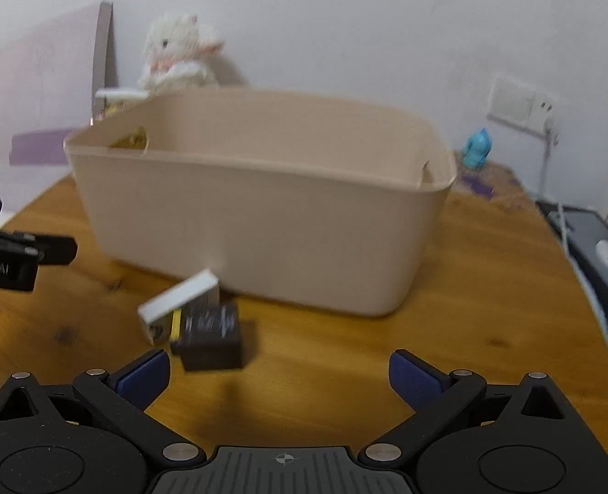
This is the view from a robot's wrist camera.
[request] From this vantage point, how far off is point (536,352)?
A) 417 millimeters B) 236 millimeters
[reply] B)
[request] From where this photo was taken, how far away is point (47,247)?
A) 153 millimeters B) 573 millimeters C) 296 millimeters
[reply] A)
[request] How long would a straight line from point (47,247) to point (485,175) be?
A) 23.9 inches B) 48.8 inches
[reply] A)
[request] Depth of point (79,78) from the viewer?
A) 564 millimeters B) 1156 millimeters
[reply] A)
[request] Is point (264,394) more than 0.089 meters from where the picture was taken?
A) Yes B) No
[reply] A)
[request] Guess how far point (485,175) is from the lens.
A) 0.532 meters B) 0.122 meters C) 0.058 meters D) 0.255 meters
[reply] A)
